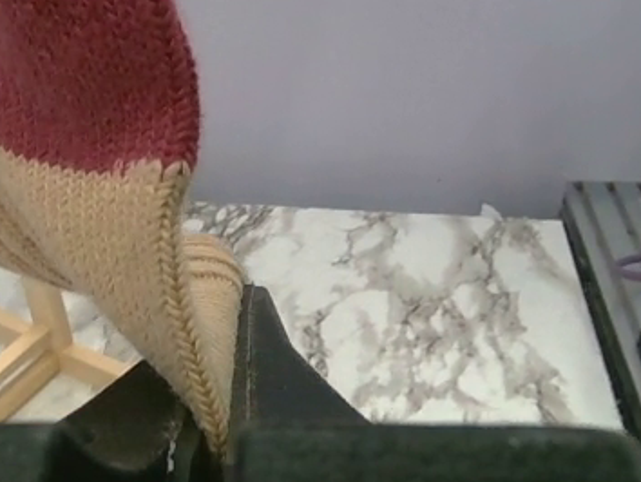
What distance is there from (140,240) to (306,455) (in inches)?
2.28

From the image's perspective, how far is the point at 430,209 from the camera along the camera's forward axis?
2.421 ft

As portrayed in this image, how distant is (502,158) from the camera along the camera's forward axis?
2.297 ft

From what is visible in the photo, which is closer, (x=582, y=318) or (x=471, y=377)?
(x=471, y=377)

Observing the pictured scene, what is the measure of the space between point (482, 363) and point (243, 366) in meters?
0.44

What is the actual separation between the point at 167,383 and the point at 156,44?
43 mm

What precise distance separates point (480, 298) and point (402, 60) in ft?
0.75

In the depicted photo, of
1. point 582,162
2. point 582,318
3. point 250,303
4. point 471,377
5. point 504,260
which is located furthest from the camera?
point 582,162

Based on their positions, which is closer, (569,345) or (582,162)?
(569,345)

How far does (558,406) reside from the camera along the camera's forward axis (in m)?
0.49

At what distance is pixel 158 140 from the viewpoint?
0.08 metres

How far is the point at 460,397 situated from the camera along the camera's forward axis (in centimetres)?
49.2

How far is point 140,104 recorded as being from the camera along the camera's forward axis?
7.9cm

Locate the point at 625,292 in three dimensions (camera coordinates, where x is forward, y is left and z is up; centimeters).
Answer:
(58.4, -24.2, -4.1)

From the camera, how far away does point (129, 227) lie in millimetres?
86

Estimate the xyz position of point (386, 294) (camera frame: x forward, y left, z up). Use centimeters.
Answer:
(58.3, -5.3, -4.3)

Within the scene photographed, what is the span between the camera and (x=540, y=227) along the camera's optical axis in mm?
662

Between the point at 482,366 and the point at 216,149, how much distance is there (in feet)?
1.15

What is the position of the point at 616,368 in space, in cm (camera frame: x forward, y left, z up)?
(51.8, -20.8, -9.0)

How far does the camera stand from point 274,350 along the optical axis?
0.11 m

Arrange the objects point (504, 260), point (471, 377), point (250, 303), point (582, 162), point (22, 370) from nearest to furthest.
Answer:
1. point (250, 303)
2. point (22, 370)
3. point (471, 377)
4. point (504, 260)
5. point (582, 162)

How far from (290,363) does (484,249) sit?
55.3 centimetres

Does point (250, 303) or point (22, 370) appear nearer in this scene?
point (250, 303)
